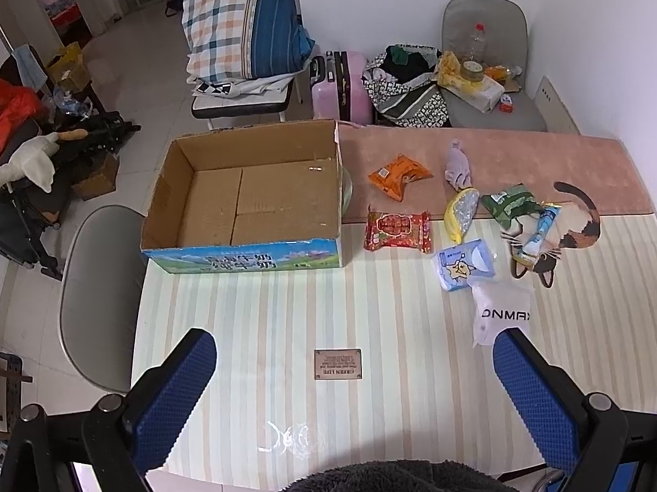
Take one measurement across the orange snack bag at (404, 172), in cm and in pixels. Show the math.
Actual span ≈ 9.6 cm
Edges: (381, 191), (418, 161)
Span in pixels = sqrt((418 - 381)^2 + (191 - 161)^2) = 48 px
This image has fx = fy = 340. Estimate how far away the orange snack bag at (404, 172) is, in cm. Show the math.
Distance from the camera = focal length * actual span / span in pixels = 340 * 9.6 / 48 = 68.0 cm
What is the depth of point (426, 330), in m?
0.533
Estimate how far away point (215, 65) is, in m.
1.173
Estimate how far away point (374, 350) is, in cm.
52.0
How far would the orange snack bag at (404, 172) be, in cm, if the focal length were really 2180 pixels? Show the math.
Distance from the camera = focal length * actual span / span in pixels = 2180 * 9.6 / 48 = 436.0 cm
